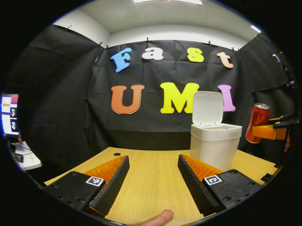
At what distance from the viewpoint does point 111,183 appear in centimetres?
6.8

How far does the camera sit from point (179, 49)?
820 mm

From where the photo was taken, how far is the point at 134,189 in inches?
10.65

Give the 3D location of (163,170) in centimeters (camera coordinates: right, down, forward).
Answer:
(6.0, 32.4, 42.0)

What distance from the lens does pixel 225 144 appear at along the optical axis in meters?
0.258

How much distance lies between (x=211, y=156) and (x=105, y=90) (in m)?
0.885

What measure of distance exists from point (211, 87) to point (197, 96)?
1.644 ft

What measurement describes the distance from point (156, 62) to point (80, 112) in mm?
835

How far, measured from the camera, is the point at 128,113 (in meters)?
0.764

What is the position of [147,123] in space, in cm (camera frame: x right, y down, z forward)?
(-2.2, 8.9, 74.6)

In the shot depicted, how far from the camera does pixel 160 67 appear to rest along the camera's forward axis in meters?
0.809

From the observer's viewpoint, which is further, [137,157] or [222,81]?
[222,81]

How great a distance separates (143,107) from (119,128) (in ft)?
0.866

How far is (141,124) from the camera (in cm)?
74.4

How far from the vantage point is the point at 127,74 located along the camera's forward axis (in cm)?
81.0

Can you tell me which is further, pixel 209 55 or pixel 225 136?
pixel 209 55

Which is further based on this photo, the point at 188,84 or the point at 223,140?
the point at 188,84
